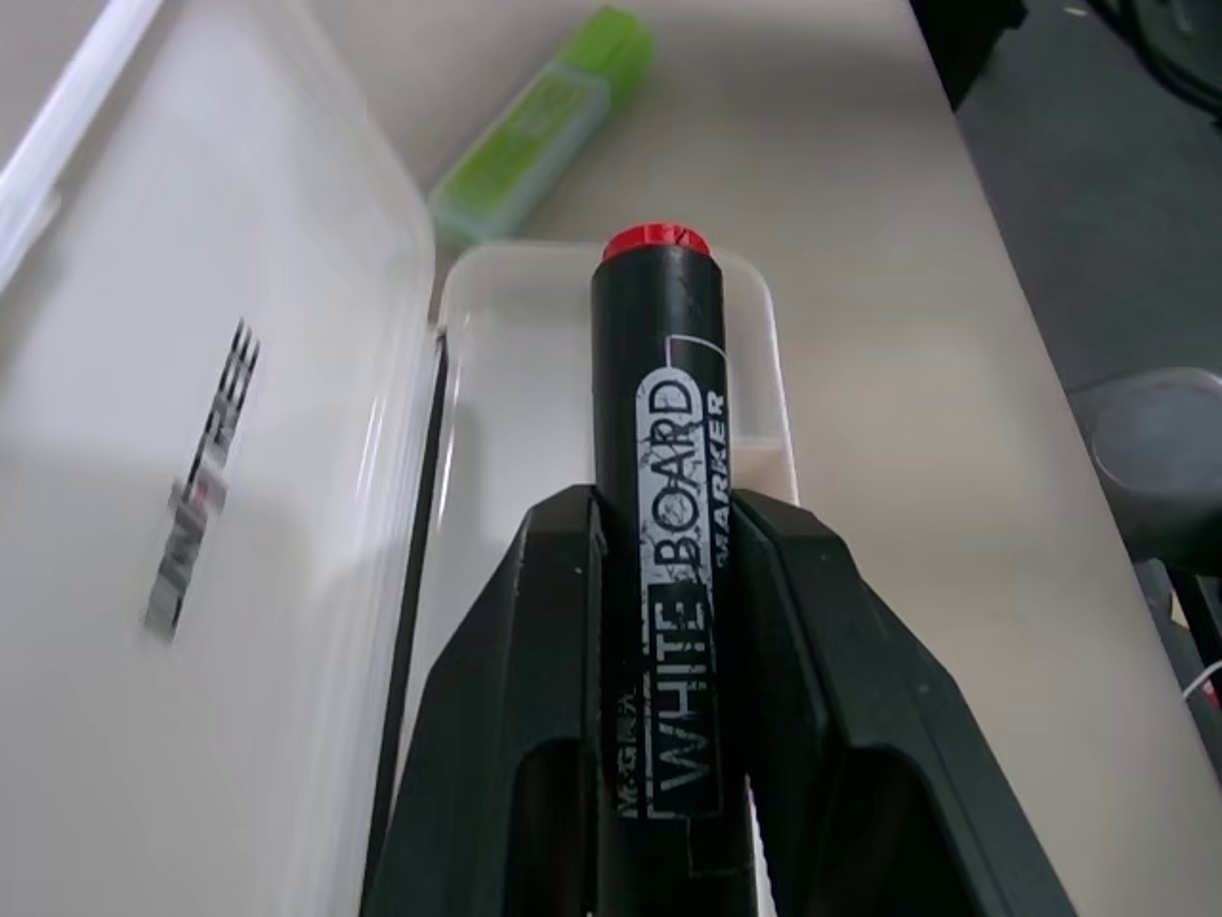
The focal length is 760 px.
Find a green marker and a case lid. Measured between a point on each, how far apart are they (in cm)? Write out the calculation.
Green marker: at (482, 201), depth ≈ 22.3 cm
Case lid: at (218, 363), depth ≈ 12.8 cm
Difference in the image plane ≈ 6.7 cm
Depth difference = 22.3 − 12.8 = 9.5 cm
Total distance = √(difference in the image plane² + depth difference²) = √(6.7² + 9.5²) = 11.6 cm
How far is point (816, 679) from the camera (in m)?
0.063
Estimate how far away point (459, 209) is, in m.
0.225
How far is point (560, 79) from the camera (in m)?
0.248
